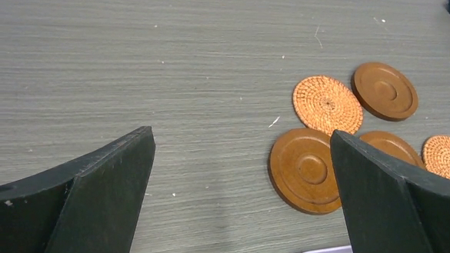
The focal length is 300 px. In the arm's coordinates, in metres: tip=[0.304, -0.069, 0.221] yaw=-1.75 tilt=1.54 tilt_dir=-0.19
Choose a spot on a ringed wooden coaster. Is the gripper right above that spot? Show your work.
Ringed wooden coaster: pixel (448, 158)
Spot straight below the gripper: (201, 234)
Offset right in the image ≈ 0.341 m
Offset up in the image ≈ 0.118 m
Image right, in the arm's axes = (cos(yaw), sin(yaw)) = (cos(-1.75), sin(-1.75)) = (-0.178, -0.984)
Image up, in the arm's axes = (-sin(yaw), cos(yaw)) = (0.984, -0.178)
Move = offset right × image right + offset up × image up = 0.341 × (-0.178, -0.984) + 0.118 × (0.984, -0.178) = (0.055, -0.357) m
New position = tip + move = (0.304, -0.069) + (0.055, -0.357) = (0.359, -0.426) m
Distance to move = √(0.055² + (-0.357)²) = 0.361 m
Lined up (within 0.02 m)? 0.361 ≥ 0.02, so no
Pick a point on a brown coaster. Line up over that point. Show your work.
Brown coaster: pixel (300, 164)
Spot straight below the gripper: (201, 234)
Offset right in the image ≈ 0.112 m
Offset up in the image ≈ 0.085 m
Image right, in the arm's axes = (cos(yaw), sin(yaw)) = (cos(-1.75), sin(-1.75)) = (-0.178, -0.984)
Image up, in the arm's axes = (-sin(yaw), cos(yaw)) = (0.984, -0.178)
Move = offset right × image right + offset up × image up = 0.112 × (-0.178, -0.984) + 0.085 × (0.984, -0.178) = (0.064, -0.125) m
New position = tip + move = (0.304, -0.069) + (0.064, -0.125) = (0.368, -0.194) m
Distance to move = √(0.064² + (-0.125)²) = 0.140 m
Lined up before the move (within 0.02 m)? 0.140 ≥ 0.02, so no
